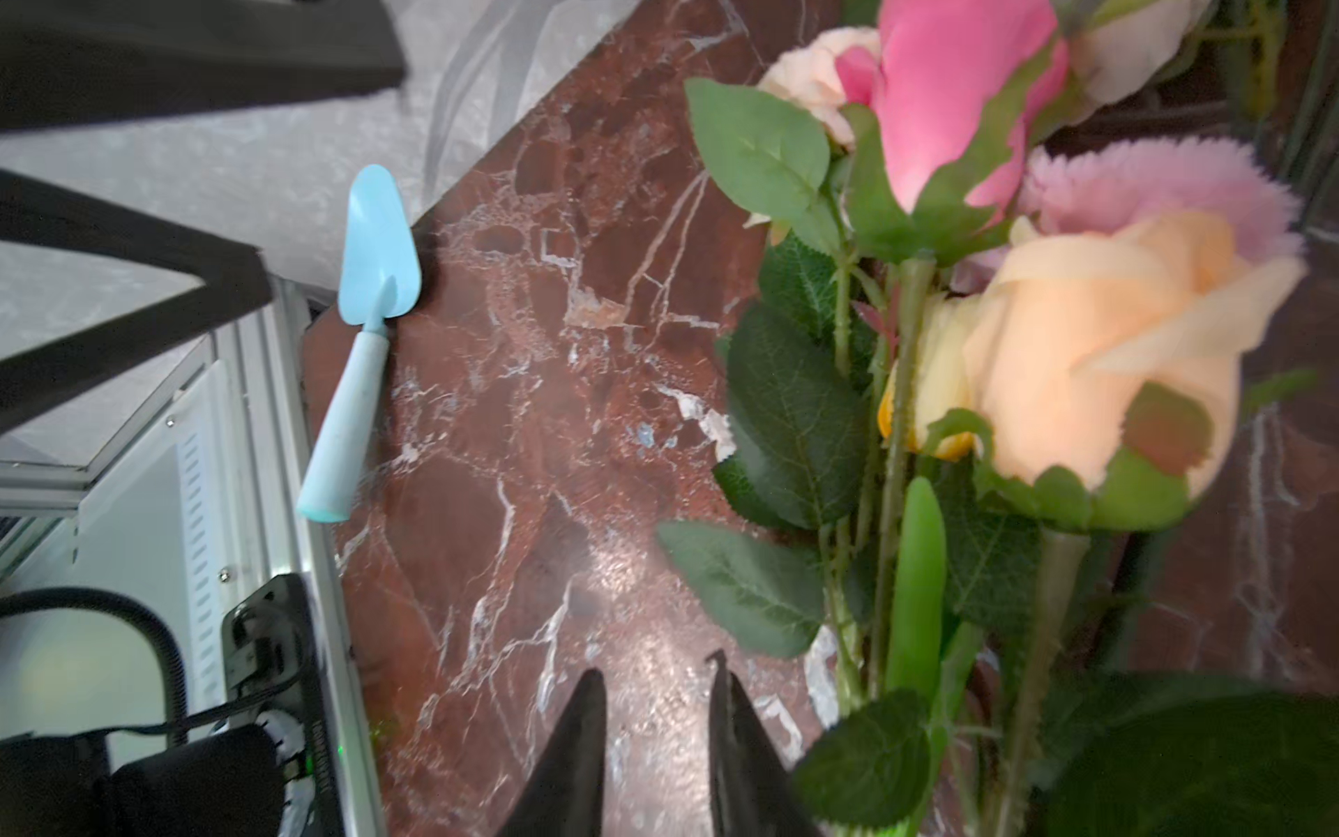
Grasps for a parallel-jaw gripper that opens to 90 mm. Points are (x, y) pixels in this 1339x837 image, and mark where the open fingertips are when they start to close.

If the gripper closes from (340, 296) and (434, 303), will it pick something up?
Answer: Yes

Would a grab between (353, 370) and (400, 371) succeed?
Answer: Yes

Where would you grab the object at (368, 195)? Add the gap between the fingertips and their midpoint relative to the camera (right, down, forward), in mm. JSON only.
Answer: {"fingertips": [[333, 338], [400, 345]], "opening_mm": 65, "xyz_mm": [-178, -46, 291]}

